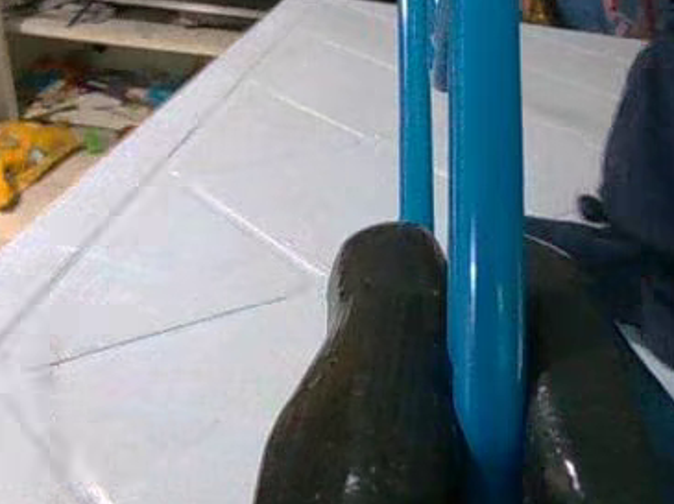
Query: For this image, determine the depth of the spot at <344, 139>. Use mm.
Result: About 434 mm
Query: Distance of the spot at <113, 314> from the lens in mm?
Result: About 272 mm
Query: Please estimate how far the spot at <113, 314> lies from the spot at <67, 370>. Use mm.
Result: About 31 mm
Query: Estimate the extra distance from the camera to the spot at <276, 283> compared with the spot at <141, 414>. Use mm.
Result: About 65 mm
Query: Depth to the spot at <67, 370>, please. Use mm.
Result: About 246 mm
Query: If I'm looking through this camera, how far away is the spot at <120, 324> in mm?
Result: About 269 mm
